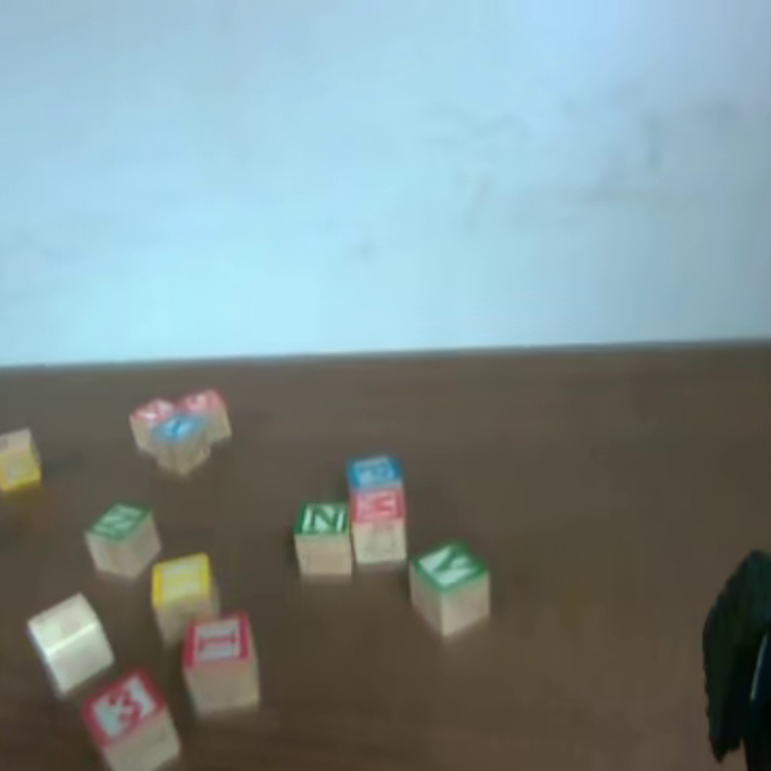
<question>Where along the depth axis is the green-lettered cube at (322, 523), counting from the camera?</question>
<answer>roughly 400 mm</answer>
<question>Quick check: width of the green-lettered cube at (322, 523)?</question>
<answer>roughly 30 mm</answer>
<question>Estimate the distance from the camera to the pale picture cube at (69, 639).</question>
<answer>roughly 346 mm</answer>
